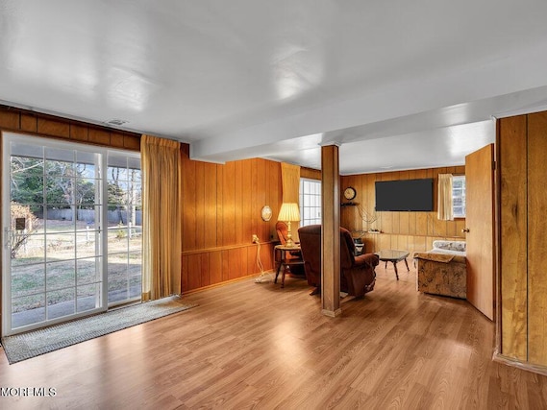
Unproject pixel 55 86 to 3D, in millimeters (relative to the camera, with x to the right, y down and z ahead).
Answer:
(-1803, -976, 2375)

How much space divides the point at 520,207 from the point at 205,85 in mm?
2754

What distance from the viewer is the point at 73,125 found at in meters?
3.28

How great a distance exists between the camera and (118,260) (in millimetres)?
3786

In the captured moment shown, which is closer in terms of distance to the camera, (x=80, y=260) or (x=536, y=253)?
(x=536, y=253)

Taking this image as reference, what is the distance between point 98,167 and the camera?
3.59 metres

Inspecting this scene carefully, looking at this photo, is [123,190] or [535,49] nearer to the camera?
[535,49]

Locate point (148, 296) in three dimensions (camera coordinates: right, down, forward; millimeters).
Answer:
(-1673, 1222, 3865)

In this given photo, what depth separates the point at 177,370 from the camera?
2.30 metres

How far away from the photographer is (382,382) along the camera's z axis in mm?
2149

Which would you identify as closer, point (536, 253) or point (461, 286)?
point (536, 253)

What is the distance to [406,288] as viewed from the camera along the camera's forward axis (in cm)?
462

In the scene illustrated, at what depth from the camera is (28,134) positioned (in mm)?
2981

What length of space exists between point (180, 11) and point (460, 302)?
447 centimetres

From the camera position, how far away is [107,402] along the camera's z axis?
1.90 meters

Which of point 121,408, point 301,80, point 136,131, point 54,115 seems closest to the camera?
point 121,408

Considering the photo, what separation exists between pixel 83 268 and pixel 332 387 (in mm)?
3066

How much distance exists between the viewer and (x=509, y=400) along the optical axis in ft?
6.37

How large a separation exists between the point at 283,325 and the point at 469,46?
289cm

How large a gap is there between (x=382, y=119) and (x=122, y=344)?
124 inches

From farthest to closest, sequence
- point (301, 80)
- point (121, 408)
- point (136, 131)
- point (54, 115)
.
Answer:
point (136, 131) > point (54, 115) > point (301, 80) > point (121, 408)

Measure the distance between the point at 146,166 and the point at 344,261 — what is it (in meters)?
2.91

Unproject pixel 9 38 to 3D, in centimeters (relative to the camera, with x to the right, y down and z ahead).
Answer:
(-157, -99, 170)
